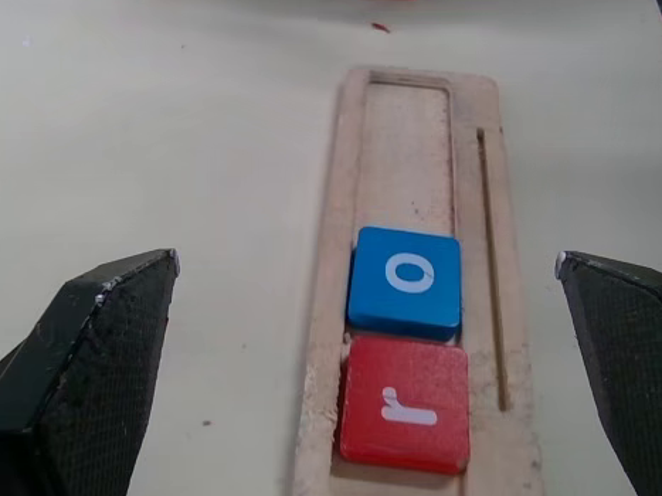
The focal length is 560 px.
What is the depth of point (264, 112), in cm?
21.5
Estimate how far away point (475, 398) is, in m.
0.146
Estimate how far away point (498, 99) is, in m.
0.219
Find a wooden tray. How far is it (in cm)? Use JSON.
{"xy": [406, 150], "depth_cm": 20.3}
